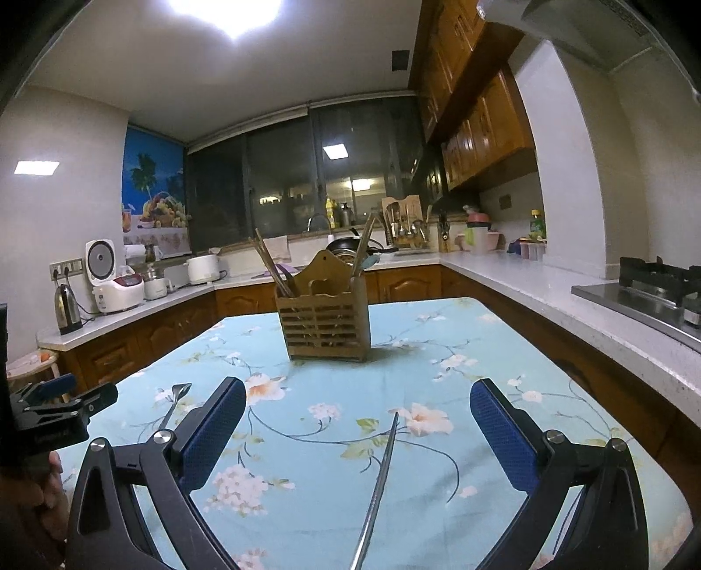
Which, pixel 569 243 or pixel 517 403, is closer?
pixel 517 403

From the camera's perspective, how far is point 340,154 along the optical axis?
6.635ft

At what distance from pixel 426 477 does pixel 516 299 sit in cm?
49.6

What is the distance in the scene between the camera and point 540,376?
0.947ft

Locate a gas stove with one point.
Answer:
(649, 290)

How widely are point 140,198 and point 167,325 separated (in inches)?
49.92

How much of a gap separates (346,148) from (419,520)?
2352 mm

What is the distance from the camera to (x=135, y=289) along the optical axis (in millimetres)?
1084

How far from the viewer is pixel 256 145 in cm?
205.8

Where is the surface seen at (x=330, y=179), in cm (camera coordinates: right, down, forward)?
(-21.5, -100.7, 206.8)

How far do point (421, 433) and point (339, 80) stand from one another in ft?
7.661

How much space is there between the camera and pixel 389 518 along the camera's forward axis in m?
0.151

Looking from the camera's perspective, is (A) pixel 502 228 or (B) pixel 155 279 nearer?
(B) pixel 155 279

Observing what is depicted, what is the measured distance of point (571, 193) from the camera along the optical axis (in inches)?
23.40

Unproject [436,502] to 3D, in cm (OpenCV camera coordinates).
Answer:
(6.1, 15.2, 15.7)

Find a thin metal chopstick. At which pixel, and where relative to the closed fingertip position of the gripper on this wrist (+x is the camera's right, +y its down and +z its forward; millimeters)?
[377,487], offset (16, 116, 54)

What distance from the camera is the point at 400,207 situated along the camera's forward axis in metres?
1.726

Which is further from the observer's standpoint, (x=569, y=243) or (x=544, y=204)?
(x=544, y=204)

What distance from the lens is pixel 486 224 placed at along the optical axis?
63.49 inches
